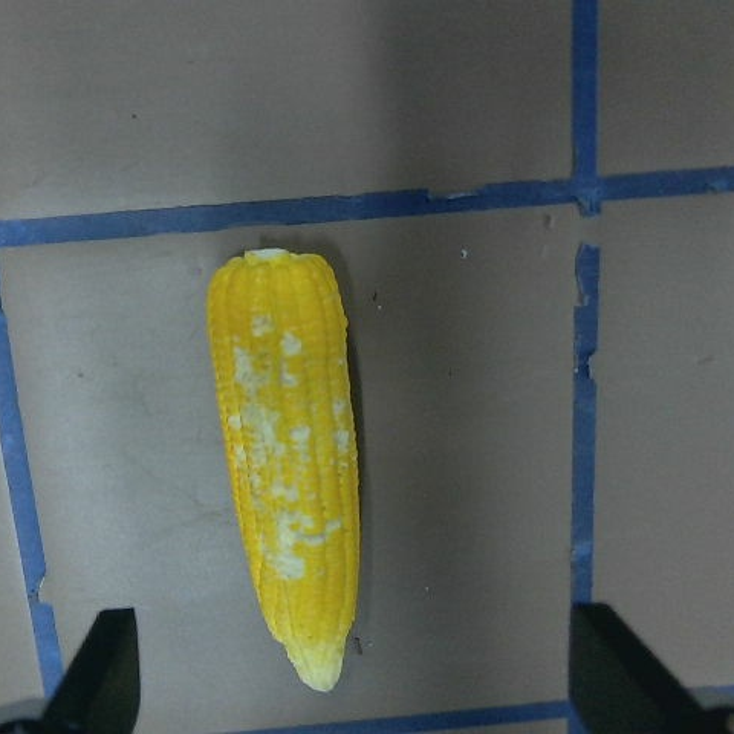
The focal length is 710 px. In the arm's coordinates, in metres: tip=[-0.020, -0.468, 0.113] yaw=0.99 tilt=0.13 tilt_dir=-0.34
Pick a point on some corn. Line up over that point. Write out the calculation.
Corn: pixel (282, 461)
Spot straight below the gripper: (320, 472)
Gap right in the image ≈ -0.013 m
Gap up in the image ≈ 0.005 m
Image right, in the arm's axes = (cos(yaw), sin(yaw)) = (cos(0.99), sin(0.99)) = (0.549, 0.836)
Image up, in the arm's axes = (-sin(yaw), cos(yaw)) = (-0.836, 0.549)
Move = gap right * image right + gap up * image up = -0.013 * (0.549, 0.836) + 0.005 * (-0.836, 0.549) = (-0.011, -0.008) m
Goal = tip + move = (-0.020, -0.468) + (-0.011, -0.008) = (-0.031, -0.476) m
Distance to move = sqrt((-0.011)^2 + (-0.008)^2) = 0.014 m
Lined up already (within 0.02 m)? 0.014 < 0.02, so yes
